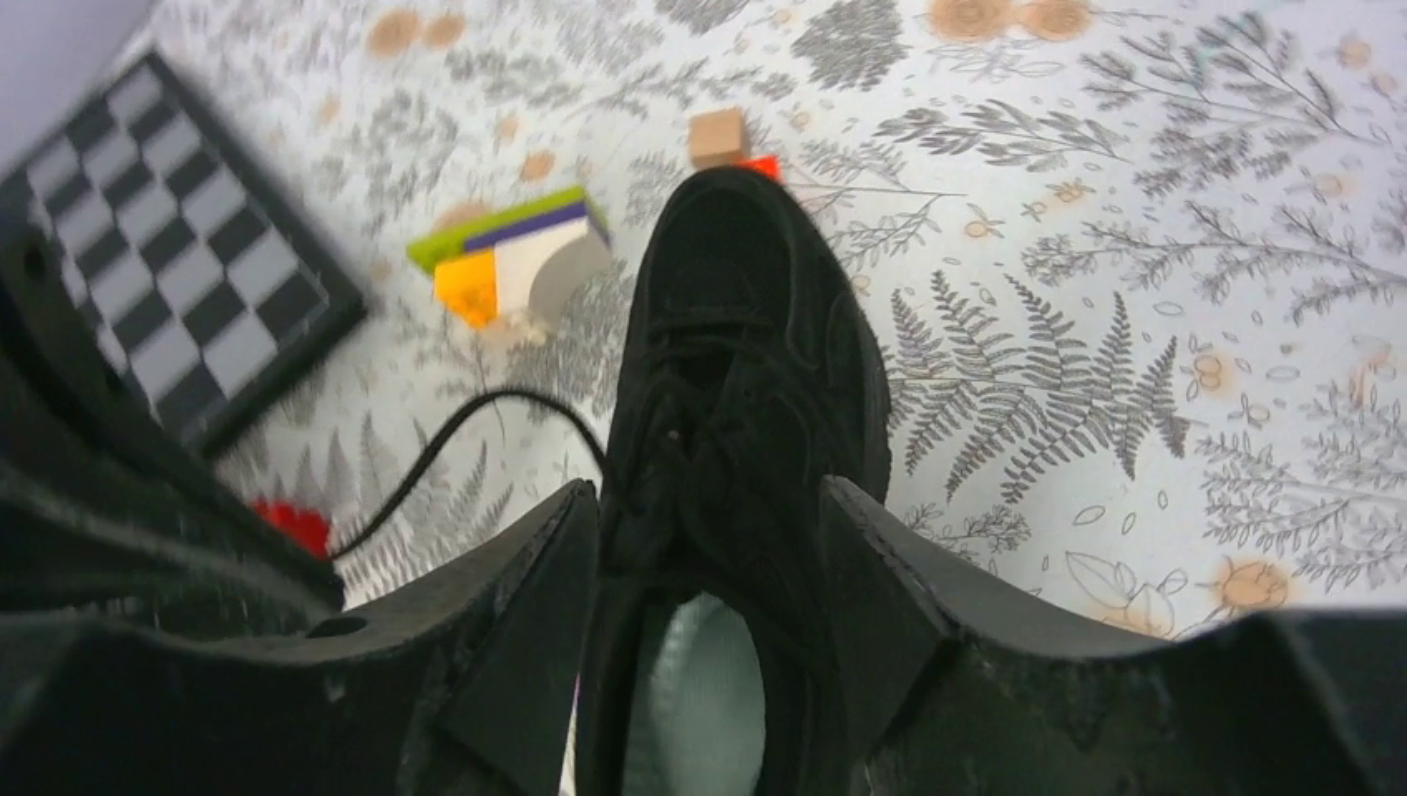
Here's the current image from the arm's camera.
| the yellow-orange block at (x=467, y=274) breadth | 3.1 cm |
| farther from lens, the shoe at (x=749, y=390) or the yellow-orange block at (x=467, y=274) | the yellow-orange block |
